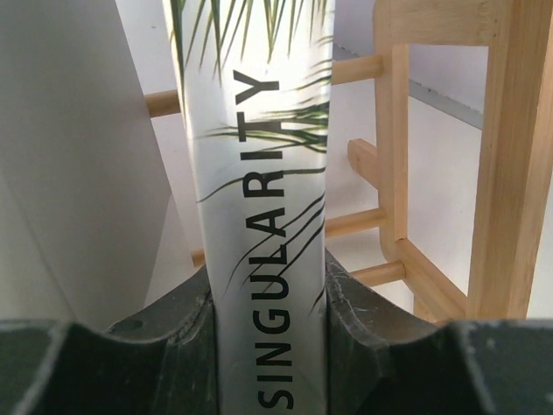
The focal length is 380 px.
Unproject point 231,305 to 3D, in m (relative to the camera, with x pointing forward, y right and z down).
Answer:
(0.094, -0.011, 0.024)

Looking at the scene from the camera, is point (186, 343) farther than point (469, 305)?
No

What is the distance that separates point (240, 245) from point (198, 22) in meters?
0.048

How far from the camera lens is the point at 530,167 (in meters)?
0.145

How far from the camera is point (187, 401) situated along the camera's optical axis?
67 mm

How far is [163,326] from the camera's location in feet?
0.241

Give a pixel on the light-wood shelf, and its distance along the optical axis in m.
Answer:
[509,156], 0.153 m

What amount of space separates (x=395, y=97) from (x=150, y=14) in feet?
1.070

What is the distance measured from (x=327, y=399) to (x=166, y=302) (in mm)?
52

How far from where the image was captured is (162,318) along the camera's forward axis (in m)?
0.079

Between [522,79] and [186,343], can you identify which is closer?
[186,343]

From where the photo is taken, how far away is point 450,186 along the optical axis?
359 millimetres

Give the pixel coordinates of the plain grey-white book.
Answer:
[37, 156]

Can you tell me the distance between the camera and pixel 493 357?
0.033 metres

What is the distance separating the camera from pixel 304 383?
0.328 ft

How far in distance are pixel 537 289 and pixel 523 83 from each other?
0.262 m

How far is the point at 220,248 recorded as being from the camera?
90 mm

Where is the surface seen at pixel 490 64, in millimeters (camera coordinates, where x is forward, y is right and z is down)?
(152, 87, -59)

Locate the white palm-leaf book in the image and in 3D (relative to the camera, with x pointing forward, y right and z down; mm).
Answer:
(264, 173), at (83, -3, -7)

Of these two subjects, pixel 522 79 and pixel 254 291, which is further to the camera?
pixel 522 79
